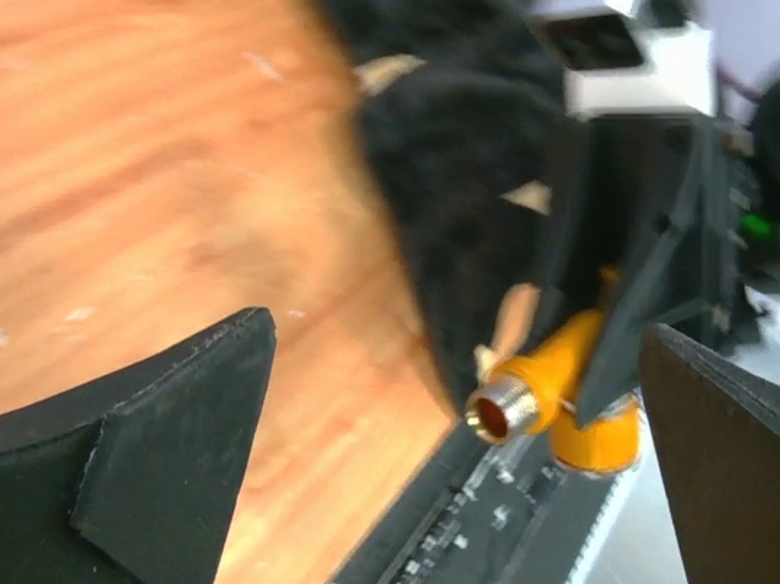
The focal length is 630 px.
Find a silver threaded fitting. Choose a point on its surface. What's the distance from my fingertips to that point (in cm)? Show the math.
Where the fingertips would meet: pixel (454, 330), depth ≈ 14.9 cm
Silver threaded fitting: pixel (503, 411), depth ≈ 21.1 cm
Forward = object depth - fingertip depth = 21.1 - 14.9 = 6.2 cm
Right of the fingertips ≈ 1.6 cm
Down from the fingertips ≈ 3.5 cm
Distance = √(forward² + right² + down²) = √(6.2² + 1.6² + 3.5²) = 7.3 cm
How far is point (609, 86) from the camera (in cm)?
27.5
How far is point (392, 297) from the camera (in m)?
0.469
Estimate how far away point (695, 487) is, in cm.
11.1
